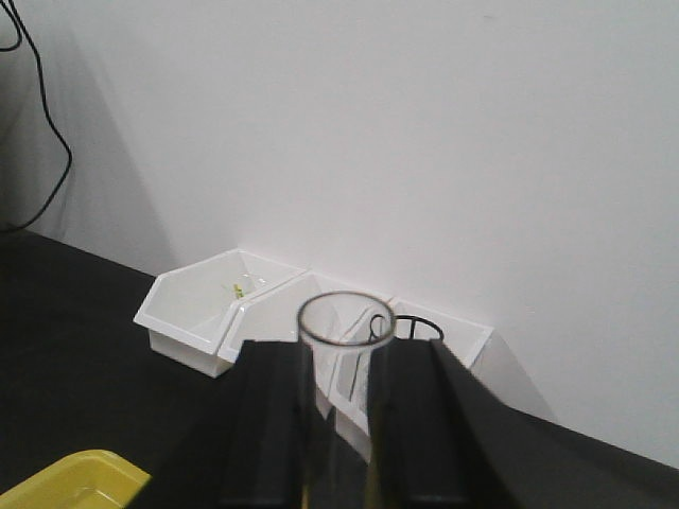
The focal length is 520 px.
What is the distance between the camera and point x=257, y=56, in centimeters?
Roughly 86.9 centimeters
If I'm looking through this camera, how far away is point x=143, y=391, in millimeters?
Roughly 714 millimeters
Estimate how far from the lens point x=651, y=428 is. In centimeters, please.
Roughly 69.9 centimeters
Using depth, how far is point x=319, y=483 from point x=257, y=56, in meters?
Roughly 0.853 meters
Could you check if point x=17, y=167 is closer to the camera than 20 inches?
Nope
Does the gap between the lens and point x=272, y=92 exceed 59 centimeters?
Yep
